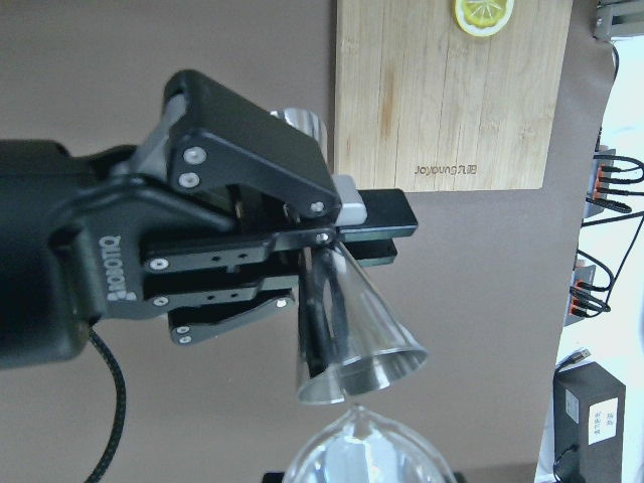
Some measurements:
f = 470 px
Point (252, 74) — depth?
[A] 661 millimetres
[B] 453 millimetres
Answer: [B]
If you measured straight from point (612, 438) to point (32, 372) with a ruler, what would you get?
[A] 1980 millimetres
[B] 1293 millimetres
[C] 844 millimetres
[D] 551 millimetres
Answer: [C]
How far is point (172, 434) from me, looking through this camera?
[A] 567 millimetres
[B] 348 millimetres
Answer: [A]
